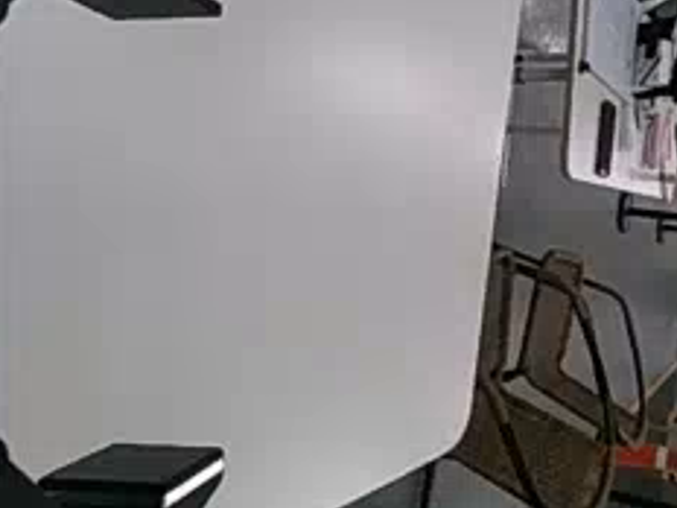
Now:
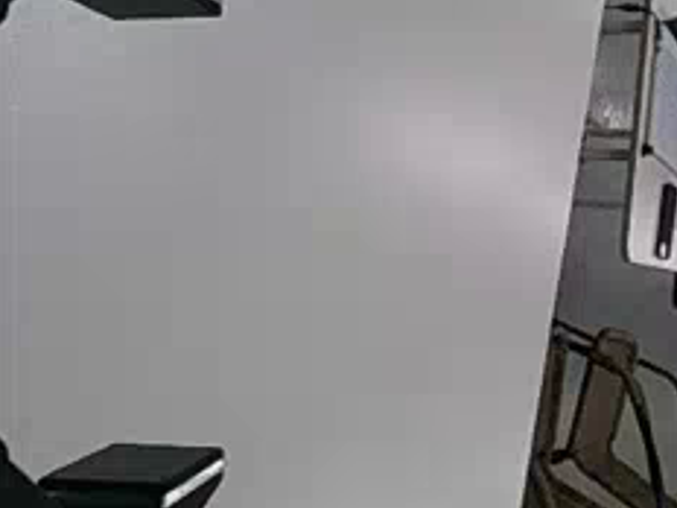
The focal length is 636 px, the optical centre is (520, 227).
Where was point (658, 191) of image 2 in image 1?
[596, 109]
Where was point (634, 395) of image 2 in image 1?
[580, 311]
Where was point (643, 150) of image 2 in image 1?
[580, 67]
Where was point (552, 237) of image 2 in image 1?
[491, 144]
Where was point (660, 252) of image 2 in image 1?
[600, 170]
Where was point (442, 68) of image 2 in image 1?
out of view
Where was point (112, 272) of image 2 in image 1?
[49, 155]
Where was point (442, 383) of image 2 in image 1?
[388, 281]
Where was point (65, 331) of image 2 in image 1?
[7, 210]
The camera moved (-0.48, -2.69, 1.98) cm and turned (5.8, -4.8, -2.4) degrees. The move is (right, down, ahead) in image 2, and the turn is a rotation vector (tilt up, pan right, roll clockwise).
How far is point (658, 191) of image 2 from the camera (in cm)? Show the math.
Same point in image 1: (596, 109)
Lens distortion: small
Without the rotation = (596, 109) rotated by (-5.8, 4.8, 2.4) degrees = (653, 178)
Shift in y = 178 - 191 = -13 px
Pixels from centre = 178 - 227 = -49 px
Depth = (focal length * move down - pixels from centre * move ahead) / shift = (636 * (-2.69) - (-49) * 1.98) / (-13) = (-1710.84 - (-97.02)) / (-13) = -1613.82 / (-13) = 124.1 cm
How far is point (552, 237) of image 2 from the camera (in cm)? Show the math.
Same point in image 1: (491, 144)
Lens distortion: small
Without the rotation = (491, 144) rotated by (-5.8, 4.8, 2.4) degrees = (546, 209)
Shift in y = 209 - 237 = -28 px
Pixels from centre = 209 - 227 = -18 px
Depth = (focal length * move down - pixels from centre * move ahead) / shift = (636 * (-2.69) - (-18) * 1.98) / (-28) = (-1710.84 - (-35.64)) / (-28) = -1675.2 / (-28) = 59.8 cm
